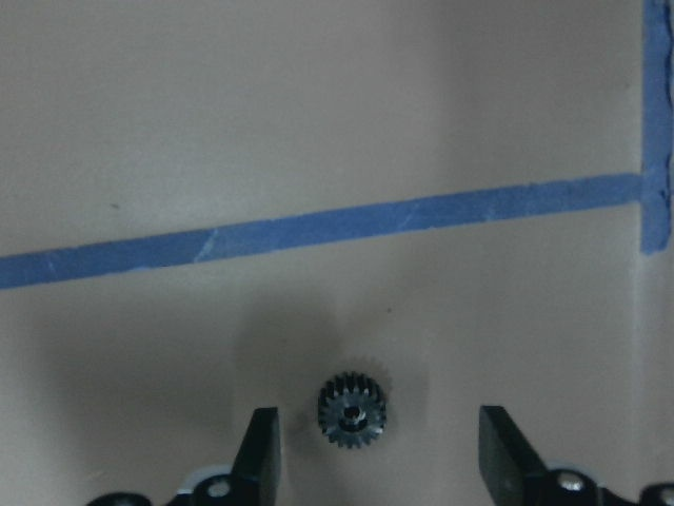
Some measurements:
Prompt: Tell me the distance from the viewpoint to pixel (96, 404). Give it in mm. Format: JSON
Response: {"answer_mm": 161}

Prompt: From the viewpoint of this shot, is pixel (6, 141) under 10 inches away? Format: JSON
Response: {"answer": true}

